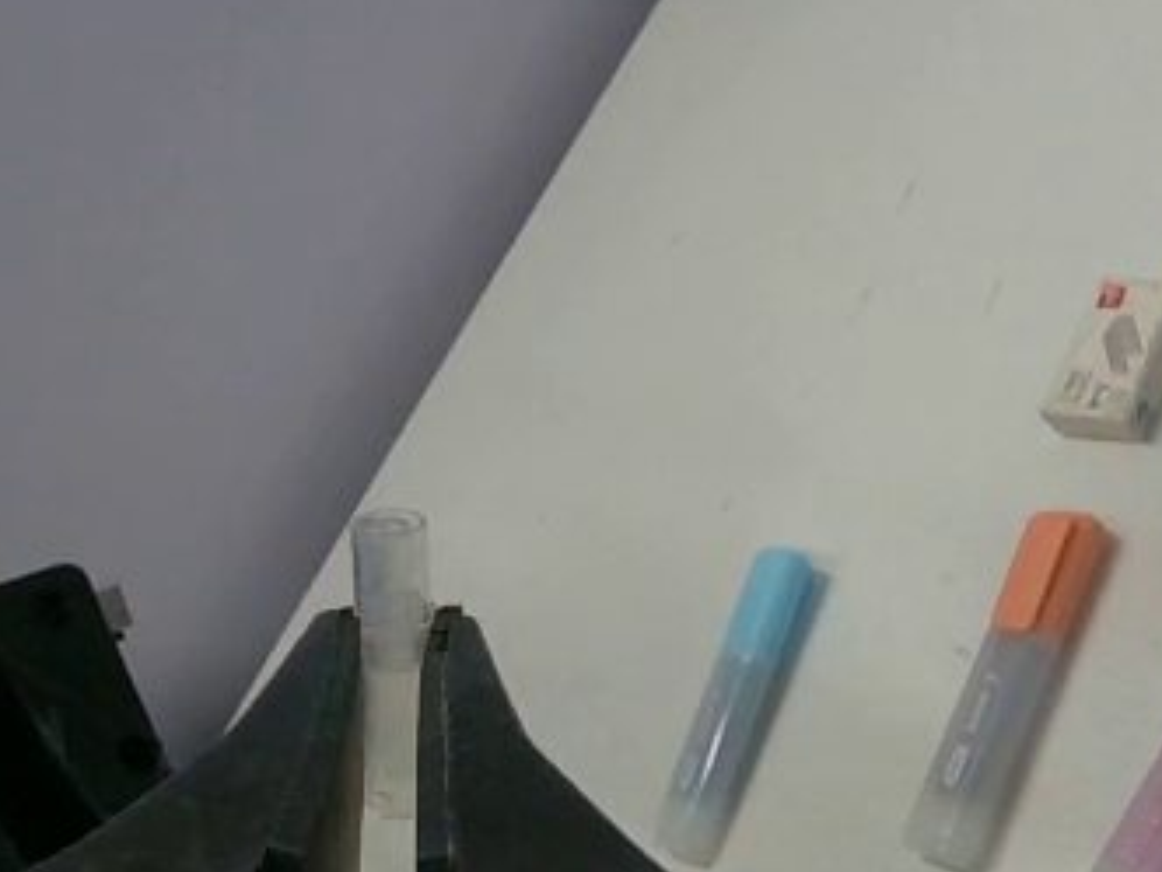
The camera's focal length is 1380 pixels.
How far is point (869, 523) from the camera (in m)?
0.506
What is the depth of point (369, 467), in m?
0.875
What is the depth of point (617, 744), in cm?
54.2
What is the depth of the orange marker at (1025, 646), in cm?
42.4
